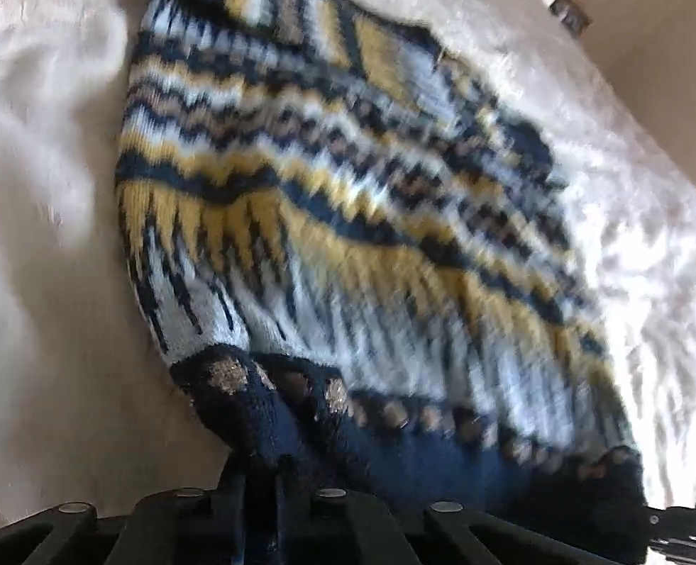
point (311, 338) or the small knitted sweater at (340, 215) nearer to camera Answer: Point (311, 338).
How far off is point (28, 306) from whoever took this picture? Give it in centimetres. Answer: About 14.8 cm.
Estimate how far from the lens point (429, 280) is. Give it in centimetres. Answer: About 27.0 cm.
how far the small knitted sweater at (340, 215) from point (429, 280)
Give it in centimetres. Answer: About 5.6 cm.
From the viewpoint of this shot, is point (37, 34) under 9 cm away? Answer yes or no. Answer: No.
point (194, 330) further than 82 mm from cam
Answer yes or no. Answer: Yes.
